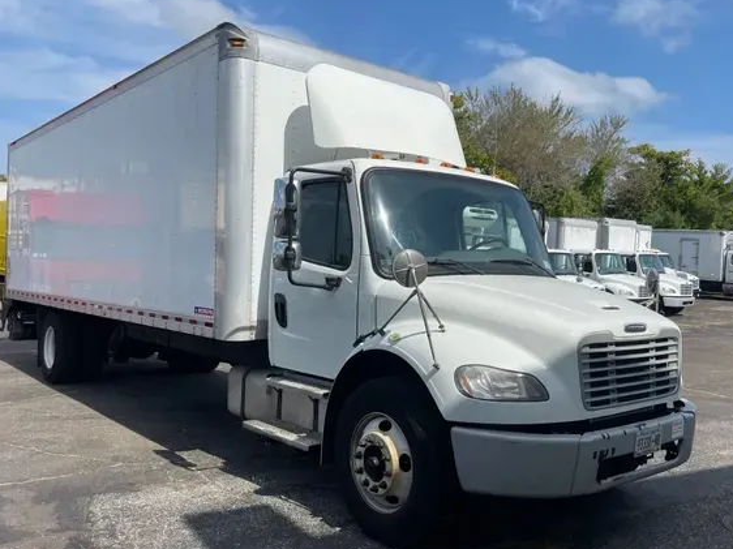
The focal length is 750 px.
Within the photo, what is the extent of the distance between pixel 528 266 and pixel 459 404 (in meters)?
1.76

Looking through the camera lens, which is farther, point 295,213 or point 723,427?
point 723,427

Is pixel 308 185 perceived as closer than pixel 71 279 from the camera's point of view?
Yes

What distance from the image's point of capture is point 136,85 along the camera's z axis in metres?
7.54

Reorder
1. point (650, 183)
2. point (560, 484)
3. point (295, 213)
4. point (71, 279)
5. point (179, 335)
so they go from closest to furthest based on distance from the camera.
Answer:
1. point (560, 484)
2. point (295, 213)
3. point (179, 335)
4. point (71, 279)
5. point (650, 183)

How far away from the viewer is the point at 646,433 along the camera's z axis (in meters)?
4.45

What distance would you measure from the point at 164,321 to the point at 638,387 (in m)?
4.35

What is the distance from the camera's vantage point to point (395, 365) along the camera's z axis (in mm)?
4816

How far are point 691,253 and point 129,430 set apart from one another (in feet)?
104

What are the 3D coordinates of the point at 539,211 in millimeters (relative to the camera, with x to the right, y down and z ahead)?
(1473, -534, 6375)

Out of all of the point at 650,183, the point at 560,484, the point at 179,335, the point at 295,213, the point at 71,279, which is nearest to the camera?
the point at 560,484

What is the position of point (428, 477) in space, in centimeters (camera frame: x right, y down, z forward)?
(36, 118, 433)

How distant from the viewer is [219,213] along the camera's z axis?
607cm

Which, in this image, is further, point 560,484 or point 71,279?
point 71,279

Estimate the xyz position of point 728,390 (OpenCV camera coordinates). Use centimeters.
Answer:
(517, 166, 1059)

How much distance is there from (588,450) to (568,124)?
3962cm

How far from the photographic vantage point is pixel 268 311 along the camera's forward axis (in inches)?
241

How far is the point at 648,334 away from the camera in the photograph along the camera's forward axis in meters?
4.65

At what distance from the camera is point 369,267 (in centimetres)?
512

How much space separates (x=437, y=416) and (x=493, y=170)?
28698mm

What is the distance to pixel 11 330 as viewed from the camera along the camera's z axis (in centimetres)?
1174

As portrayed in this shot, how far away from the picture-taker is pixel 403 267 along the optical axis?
441cm

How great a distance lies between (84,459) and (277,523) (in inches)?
96.2
